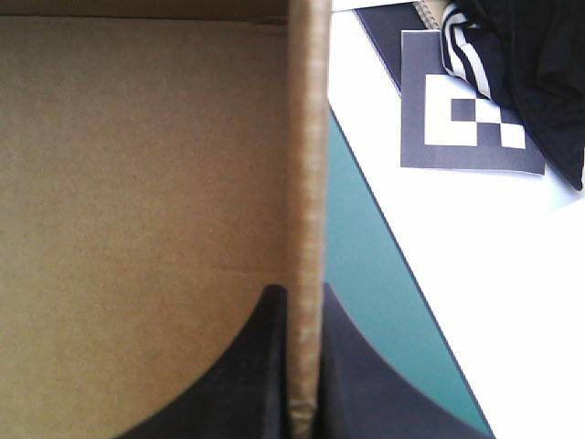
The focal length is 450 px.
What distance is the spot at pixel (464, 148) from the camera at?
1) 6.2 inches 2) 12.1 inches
2
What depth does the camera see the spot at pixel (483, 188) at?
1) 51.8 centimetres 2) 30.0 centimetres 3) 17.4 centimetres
2
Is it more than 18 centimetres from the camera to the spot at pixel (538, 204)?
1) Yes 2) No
1
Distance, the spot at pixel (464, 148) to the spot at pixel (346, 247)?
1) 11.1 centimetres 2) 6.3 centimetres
1
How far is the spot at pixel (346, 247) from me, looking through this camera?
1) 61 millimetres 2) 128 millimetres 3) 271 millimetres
3
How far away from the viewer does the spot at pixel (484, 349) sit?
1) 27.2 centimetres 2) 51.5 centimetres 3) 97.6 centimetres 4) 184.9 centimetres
1
